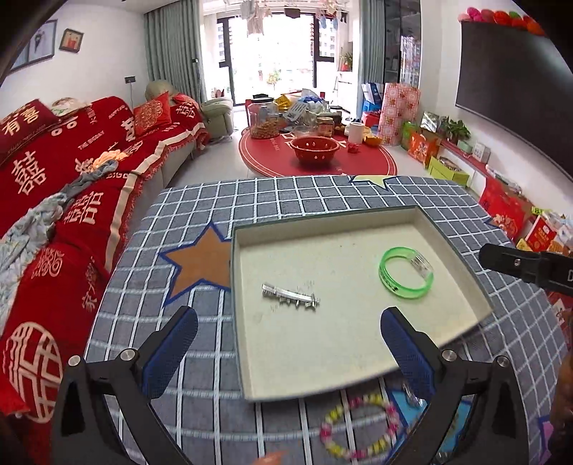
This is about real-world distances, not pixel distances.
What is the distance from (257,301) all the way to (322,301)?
72mm

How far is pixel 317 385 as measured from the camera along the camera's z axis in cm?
17.1

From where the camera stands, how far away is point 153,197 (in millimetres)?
1100

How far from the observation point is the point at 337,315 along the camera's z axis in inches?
8.79

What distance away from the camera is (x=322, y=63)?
337.4 centimetres

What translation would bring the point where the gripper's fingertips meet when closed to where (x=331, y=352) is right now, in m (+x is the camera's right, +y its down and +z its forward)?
(0.042, 0.069, 0.064)

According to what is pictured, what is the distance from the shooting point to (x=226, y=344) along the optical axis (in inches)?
8.06

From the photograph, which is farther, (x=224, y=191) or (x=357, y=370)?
(x=224, y=191)

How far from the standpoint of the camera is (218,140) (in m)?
2.342

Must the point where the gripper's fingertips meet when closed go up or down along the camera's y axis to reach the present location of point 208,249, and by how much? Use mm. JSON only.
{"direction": "up", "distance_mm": 29}

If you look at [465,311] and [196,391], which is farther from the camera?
[465,311]

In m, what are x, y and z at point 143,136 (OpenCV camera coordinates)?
(-1.218, -0.905, 1.383)

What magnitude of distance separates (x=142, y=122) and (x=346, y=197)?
207.0 cm

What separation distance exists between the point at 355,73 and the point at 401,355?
3692mm

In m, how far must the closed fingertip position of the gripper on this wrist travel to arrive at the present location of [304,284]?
0.125

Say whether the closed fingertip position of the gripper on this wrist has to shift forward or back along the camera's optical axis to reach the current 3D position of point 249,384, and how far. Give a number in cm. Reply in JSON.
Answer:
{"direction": "forward", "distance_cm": 3.7}

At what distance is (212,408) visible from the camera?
15.5 centimetres

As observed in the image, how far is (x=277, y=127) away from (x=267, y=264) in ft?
3.246

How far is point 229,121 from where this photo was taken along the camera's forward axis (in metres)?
2.103

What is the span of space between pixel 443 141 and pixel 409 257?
7.346 feet

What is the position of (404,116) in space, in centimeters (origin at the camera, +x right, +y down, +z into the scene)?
(132.0, -147.6, 197.3)

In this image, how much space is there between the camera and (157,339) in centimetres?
7.2

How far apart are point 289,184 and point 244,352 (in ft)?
1.094

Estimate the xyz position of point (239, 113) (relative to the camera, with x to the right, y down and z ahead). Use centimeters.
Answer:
(-92.2, -246.3, 353.4)

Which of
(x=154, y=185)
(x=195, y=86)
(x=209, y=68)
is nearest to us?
(x=154, y=185)

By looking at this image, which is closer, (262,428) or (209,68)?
(262,428)

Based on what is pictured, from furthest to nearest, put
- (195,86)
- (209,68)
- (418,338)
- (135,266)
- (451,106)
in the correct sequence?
(209,68)
(195,86)
(451,106)
(135,266)
(418,338)
